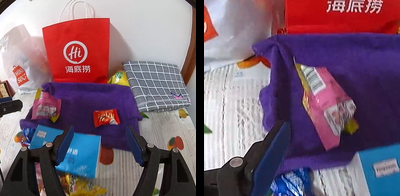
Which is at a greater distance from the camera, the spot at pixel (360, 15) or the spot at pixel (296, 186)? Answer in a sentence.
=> Of the spot at pixel (360, 15) and the spot at pixel (296, 186), the one farther from the camera is the spot at pixel (360, 15).
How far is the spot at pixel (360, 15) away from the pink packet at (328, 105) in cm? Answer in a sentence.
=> A straight line from the spot at pixel (360, 15) to the pink packet at (328, 105) would be 18.8 cm long.
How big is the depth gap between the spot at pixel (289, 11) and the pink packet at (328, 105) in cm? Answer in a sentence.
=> The camera's distance to the spot at pixel (289, 11) is greater than its distance to the pink packet at (328, 105) by 7.9 cm.
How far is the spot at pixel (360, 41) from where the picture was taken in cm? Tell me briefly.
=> The spot at pixel (360, 41) sits 32.2 cm from the camera.
